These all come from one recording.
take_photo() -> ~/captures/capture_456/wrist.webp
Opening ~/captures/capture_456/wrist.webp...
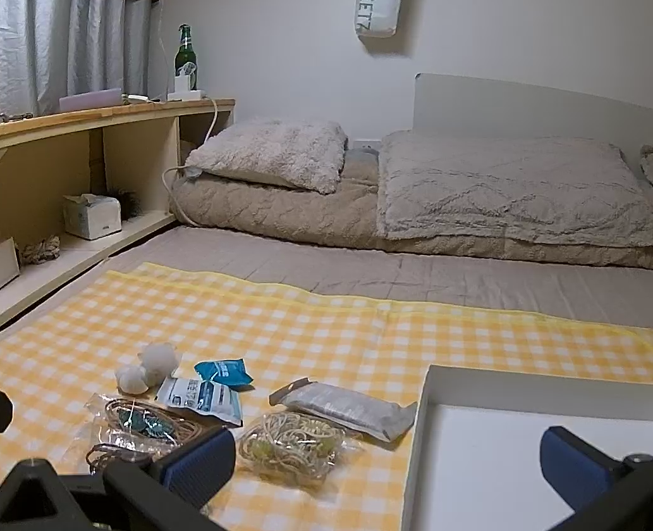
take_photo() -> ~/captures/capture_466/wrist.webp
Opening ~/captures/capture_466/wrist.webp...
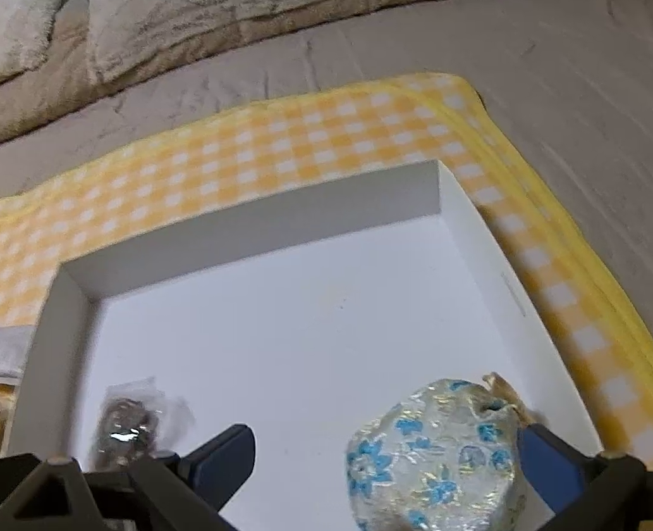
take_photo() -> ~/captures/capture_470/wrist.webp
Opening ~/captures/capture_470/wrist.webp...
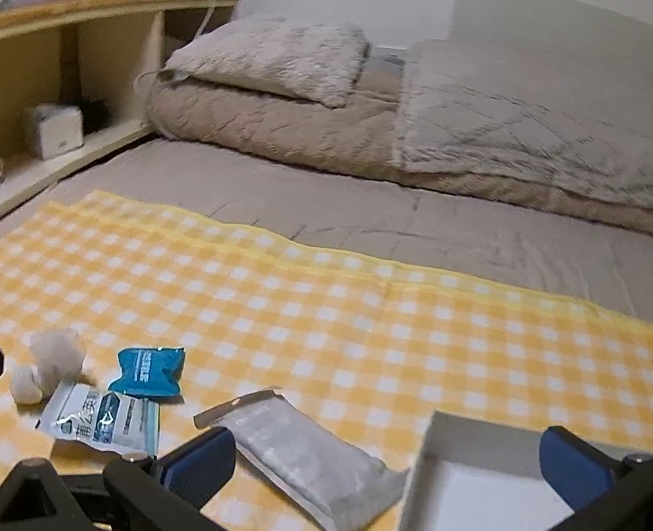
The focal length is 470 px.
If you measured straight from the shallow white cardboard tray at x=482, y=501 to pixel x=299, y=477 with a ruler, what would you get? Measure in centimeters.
13.1 cm.

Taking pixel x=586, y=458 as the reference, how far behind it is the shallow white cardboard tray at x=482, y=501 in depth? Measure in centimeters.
20.1 cm.

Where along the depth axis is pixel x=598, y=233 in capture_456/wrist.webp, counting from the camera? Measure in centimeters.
93.8 cm.

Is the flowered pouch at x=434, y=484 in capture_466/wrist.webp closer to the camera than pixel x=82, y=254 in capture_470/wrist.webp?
Yep.

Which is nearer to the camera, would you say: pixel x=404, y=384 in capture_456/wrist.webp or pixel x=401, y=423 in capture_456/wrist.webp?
Pixel x=401, y=423 in capture_456/wrist.webp.

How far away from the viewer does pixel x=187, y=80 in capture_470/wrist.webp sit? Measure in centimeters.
90.0 cm.

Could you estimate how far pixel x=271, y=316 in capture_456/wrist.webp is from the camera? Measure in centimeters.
72.2 cm.

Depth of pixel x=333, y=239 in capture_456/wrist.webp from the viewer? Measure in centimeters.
104.8 cm.

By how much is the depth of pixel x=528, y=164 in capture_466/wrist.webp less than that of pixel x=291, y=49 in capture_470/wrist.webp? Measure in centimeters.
46.5 cm.

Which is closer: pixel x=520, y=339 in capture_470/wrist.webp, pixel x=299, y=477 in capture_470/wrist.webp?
Pixel x=299, y=477 in capture_470/wrist.webp.

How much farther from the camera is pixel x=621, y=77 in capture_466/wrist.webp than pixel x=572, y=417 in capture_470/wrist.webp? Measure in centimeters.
11.7 cm.

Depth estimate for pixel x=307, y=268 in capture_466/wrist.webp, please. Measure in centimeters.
34.3 cm.

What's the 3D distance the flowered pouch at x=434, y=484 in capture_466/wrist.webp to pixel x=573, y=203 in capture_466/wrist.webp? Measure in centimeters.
26.5 cm.

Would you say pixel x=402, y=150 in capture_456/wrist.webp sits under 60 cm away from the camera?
Nope.

